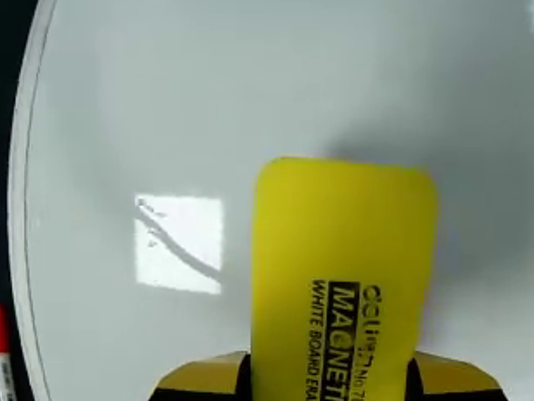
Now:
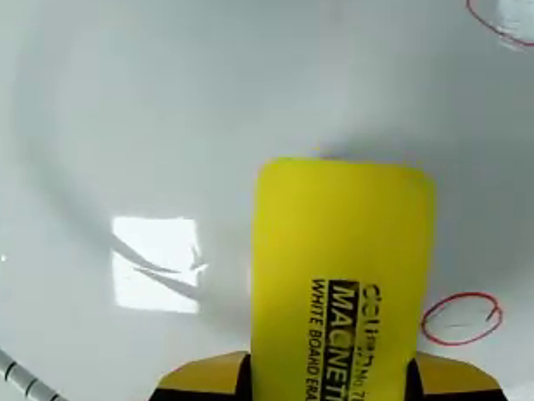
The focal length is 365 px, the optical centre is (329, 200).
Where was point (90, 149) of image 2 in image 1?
[310, 127]
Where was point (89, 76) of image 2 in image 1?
[304, 50]
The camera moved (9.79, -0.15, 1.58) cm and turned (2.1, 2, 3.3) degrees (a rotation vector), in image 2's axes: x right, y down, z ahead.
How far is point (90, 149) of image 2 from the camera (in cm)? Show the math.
Match in image 1: (310, 127)
Lens distortion: too large to triangulate
Depth by eye ≈ 14.6 cm
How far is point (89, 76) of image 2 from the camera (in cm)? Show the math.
Match in image 1: (304, 50)
Lens distortion: too large to triangulate
Depth by eye ≈ 14.4 cm
